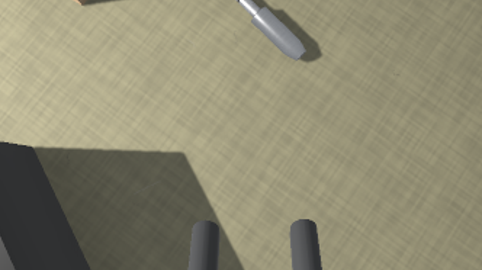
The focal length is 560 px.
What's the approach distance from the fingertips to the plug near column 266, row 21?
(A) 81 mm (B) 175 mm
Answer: (B)
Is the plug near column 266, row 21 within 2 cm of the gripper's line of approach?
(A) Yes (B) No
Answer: (B)
